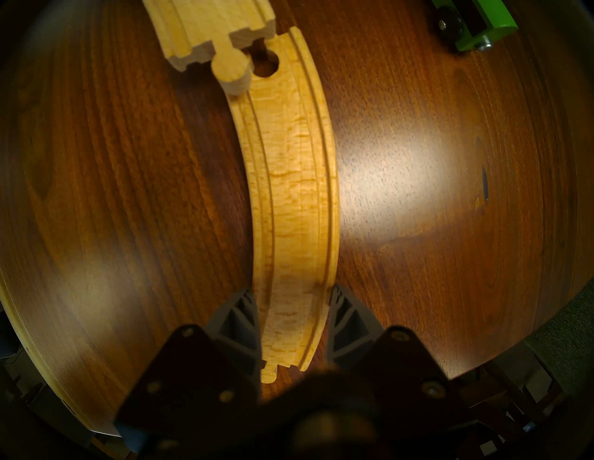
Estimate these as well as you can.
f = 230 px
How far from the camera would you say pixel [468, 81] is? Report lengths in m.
roughly 0.098 m
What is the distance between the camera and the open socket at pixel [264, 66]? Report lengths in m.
roughly 0.098 m
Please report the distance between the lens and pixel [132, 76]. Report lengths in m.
roughly 0.097 m
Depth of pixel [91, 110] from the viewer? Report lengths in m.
roughly 0.100 m
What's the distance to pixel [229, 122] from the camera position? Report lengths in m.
roughly 0.103 m
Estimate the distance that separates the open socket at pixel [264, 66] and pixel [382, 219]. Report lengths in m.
roughly 0.094 m
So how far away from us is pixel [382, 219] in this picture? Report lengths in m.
roughly 0.114 m
